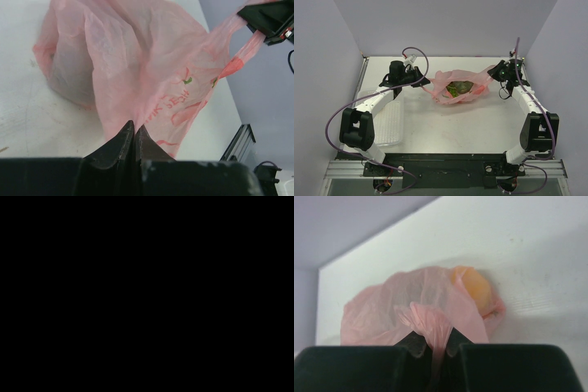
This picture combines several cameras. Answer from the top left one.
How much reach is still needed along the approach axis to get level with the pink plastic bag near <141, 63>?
~5 in
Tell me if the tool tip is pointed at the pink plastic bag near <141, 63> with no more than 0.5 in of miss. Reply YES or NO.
NO
